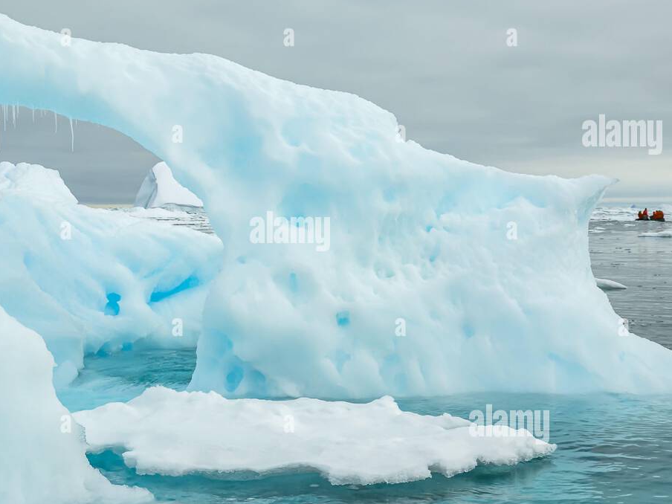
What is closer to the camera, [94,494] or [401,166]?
[94,494]

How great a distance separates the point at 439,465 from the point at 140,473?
8.83 ft

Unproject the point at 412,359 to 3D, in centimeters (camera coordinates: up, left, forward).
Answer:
(-144, -102, 1151)

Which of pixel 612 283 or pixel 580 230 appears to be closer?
pixel 580 230

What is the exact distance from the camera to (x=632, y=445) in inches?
352

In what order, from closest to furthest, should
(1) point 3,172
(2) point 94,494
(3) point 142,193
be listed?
(2) point 94,494 → (1) point 3,172 → (3) point 142,193

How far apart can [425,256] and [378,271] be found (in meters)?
0.74

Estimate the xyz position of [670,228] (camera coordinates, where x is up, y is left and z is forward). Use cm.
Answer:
(177, -2540, 6676)

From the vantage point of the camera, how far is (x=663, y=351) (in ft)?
41.0

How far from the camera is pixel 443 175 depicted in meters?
12.5

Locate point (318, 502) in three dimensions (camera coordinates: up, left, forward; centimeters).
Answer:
(-205, 14, 699)

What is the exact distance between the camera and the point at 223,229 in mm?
11636

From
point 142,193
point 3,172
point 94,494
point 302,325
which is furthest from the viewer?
point 142,193

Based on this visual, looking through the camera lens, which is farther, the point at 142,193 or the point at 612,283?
the point at 142,193

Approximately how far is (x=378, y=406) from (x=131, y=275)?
350 inches

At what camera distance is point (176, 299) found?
1771 centimetres

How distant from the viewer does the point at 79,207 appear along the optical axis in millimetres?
19017

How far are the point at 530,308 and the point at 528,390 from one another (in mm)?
1119

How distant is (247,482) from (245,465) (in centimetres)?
14

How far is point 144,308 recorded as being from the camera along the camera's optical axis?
54.7ft

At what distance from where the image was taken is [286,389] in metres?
11.2

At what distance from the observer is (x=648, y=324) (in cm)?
1901

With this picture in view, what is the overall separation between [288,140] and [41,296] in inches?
190
